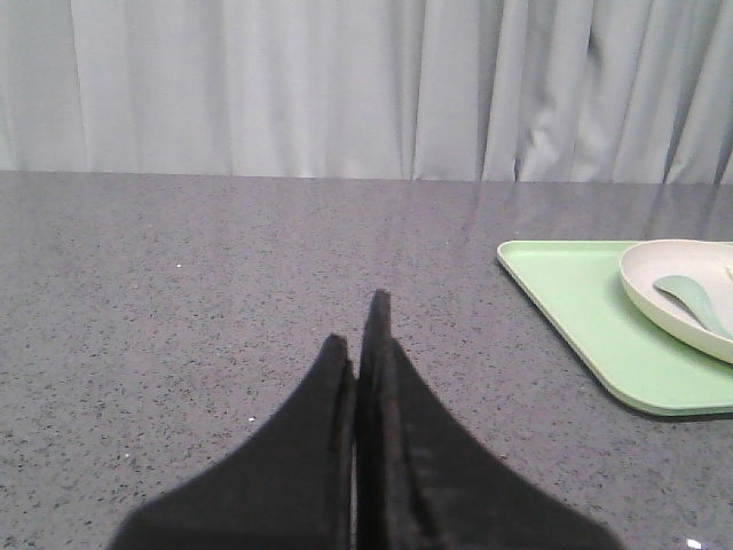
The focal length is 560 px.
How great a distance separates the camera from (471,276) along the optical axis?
552mm

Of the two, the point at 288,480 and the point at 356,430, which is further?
the point at 356,430

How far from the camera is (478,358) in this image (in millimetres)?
426

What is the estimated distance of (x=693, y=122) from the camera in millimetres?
881

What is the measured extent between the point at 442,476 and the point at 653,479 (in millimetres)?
321

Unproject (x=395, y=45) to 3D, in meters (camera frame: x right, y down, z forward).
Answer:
(0.038, -0.272, 0.752)

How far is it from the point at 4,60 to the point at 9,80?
0.080ft

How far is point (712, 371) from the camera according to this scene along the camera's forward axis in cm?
43.1

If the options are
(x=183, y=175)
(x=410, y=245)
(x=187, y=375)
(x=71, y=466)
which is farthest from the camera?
(x=183, y=175)

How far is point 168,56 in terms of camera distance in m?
0.711

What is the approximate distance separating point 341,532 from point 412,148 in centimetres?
77.7

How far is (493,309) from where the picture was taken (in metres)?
0.494

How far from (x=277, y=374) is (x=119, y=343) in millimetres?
122

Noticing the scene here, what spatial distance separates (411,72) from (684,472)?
1.930ft

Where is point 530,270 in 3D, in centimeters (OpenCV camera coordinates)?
(16.6, 2.2, 57.0)

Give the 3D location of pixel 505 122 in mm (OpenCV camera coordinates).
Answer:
(201, -186, 821)

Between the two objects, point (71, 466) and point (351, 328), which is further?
point (351, 328)

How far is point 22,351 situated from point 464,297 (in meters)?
0.350

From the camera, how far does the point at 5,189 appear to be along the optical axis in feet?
2.220

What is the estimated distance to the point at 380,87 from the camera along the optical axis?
0.773m

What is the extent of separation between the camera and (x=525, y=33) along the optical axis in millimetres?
766

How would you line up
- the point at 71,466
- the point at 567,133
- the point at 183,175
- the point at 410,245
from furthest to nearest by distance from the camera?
the point at 567,133 → the point at 183,175 → the point at 410,245 → the point at 71,466
